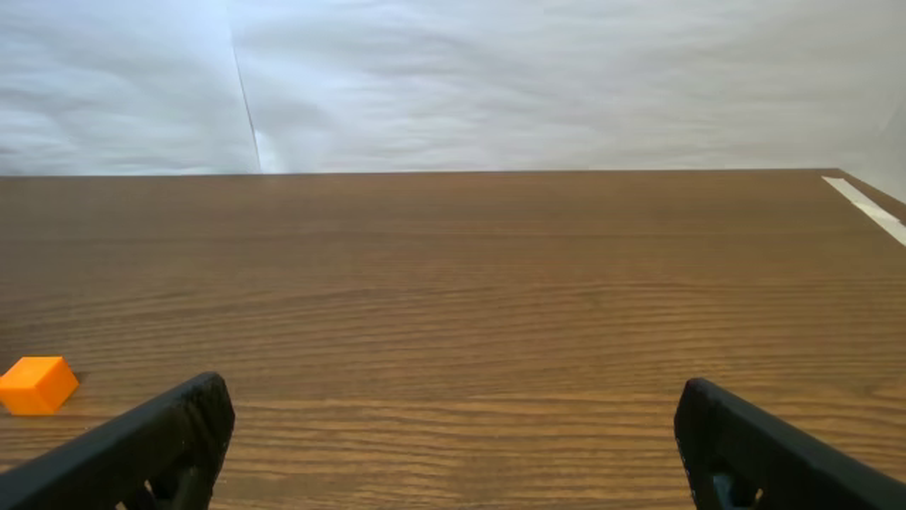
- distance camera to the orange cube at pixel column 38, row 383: 29.1 centimeters
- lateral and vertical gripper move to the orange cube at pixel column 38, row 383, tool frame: left 26.4 centimeters, down 13.3 centimeters
